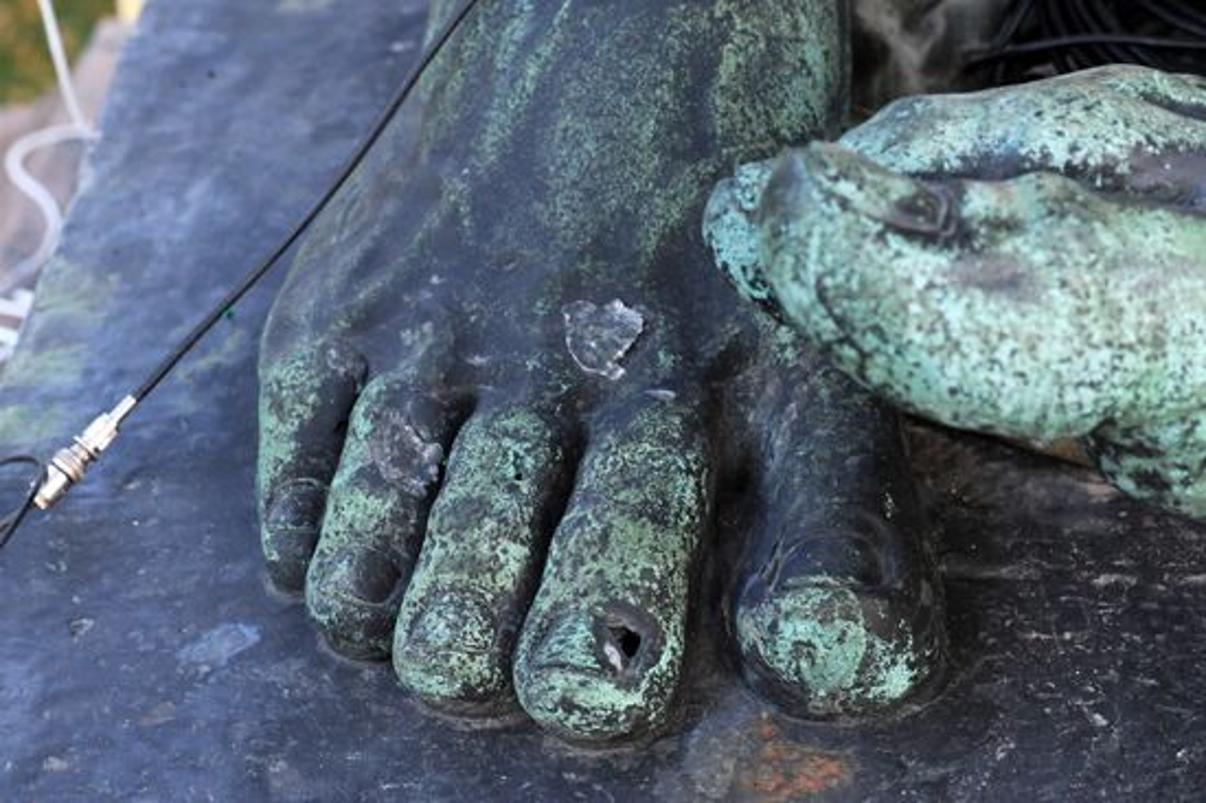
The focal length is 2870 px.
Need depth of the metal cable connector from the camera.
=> About 0.924 m.
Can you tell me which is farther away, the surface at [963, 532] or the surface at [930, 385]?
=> The surface at [963, 532].
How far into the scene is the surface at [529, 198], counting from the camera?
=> About 0.944 m.
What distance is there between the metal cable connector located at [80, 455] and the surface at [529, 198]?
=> About 0.168 m.
